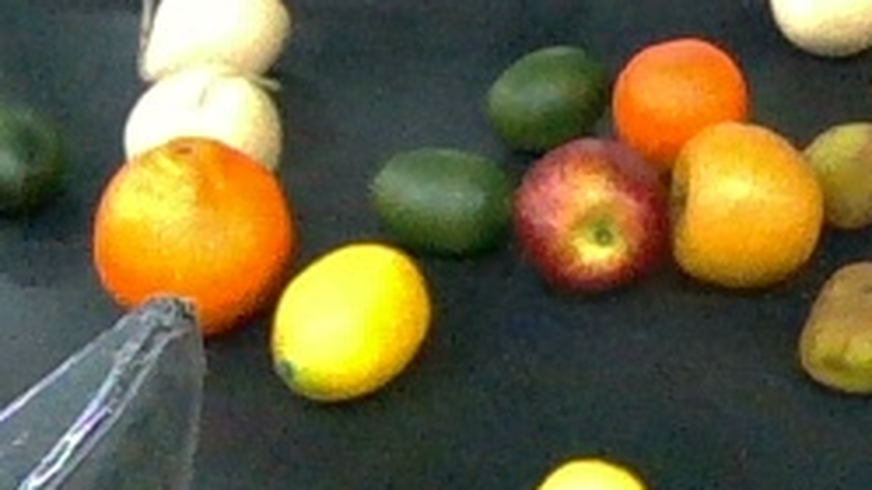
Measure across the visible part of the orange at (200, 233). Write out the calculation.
Physical size ≈ 9.9 cm
Edges: (98, 200), (291, 264)
Apparent size = sqrt((291 - 98)^2 + (264 - 200)^2) = 203 px
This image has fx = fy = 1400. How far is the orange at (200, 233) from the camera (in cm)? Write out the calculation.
Distance = focal length * physical size / apparent size = 1400 * 9.9 / 203 = 68.3 cm
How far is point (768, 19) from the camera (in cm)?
99.5
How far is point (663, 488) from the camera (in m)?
0.63
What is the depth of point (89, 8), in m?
1.01
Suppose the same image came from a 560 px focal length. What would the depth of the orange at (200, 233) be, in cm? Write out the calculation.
Distance = focal length * physical size / apparent size = 560 * 9.9 / 203 = 27.3 cm
